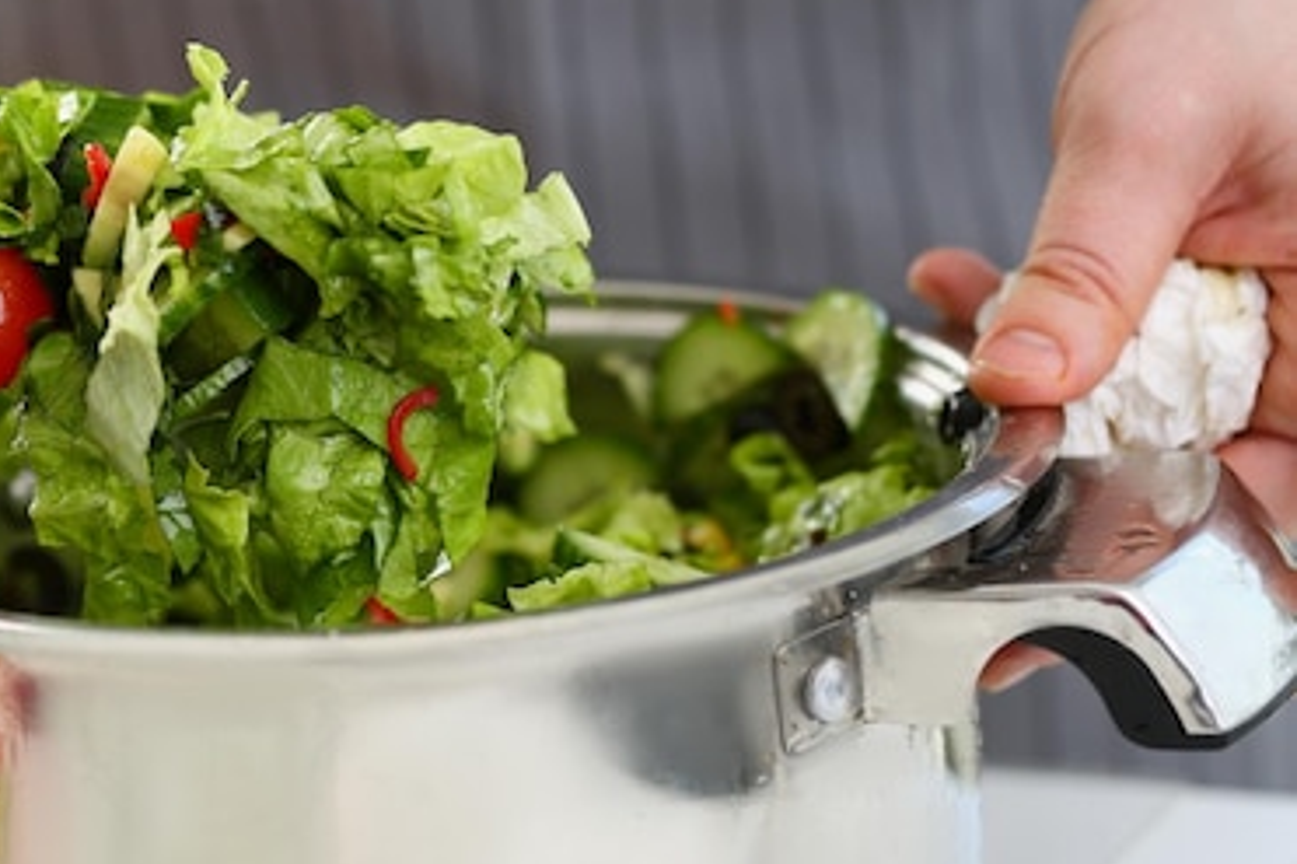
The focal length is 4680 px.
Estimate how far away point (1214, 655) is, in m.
0.771
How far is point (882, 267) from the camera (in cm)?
117.4
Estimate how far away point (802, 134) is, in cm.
116.9
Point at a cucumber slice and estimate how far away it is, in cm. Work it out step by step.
Location: (714, 365)
Endpoints: (651, 393), (777, 337)
Size in the image = sqrt((777 - 651)^2 + (393 - 337)^2) = 138 px
Physical size: about 2.9 cm
Distance = focal length * physical size / size in the image = 4680 * 2.9 / 138 = 98.3 cm
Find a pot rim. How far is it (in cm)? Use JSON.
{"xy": [540, 631], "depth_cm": 74.2}
